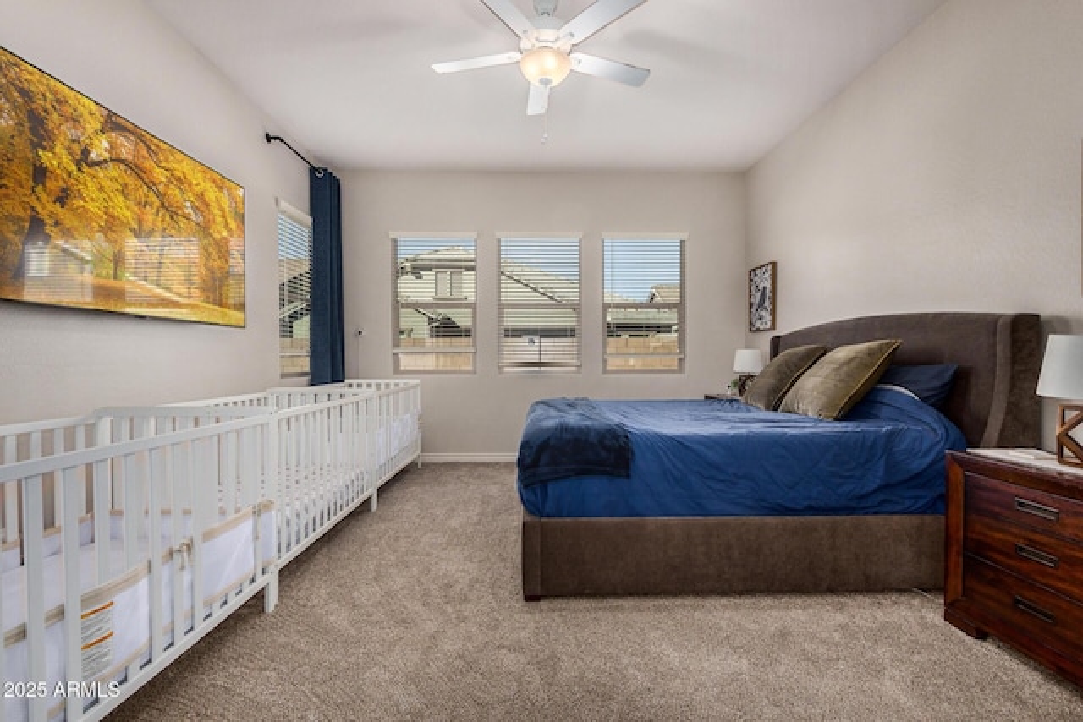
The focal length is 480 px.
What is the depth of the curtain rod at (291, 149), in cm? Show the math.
Endpoints: (264, 134), (325, 170)
Actual size: about 47.5 cm
Apparent size = sqrt((325 - 264)^2 + (170 - 134)^2) = 71 px
Depth = focal length * actual size / apparent size = 480 * 47.5 / 71 = 321.1 cm
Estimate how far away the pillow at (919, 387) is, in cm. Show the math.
Endpoints: (877, 385), (953, 385)
Actual size: about 32.3 cm
Apparent size = 953 - 877 = 76 px
Depth = focal length * actual size / apparent size = 480 * 32.3 / 76 = 204.0 cm
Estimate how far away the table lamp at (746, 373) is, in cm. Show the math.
Endpoints: (747, 347), (742, 397)
Actual size: about 37.2 cm
Apparent size = sqrt((747 - 742)^2 + (397 - 347)^2) = 50 px
Depth = focal length * actual size / apparent size = 480 * 37.2 / 50 = 357.1 cm
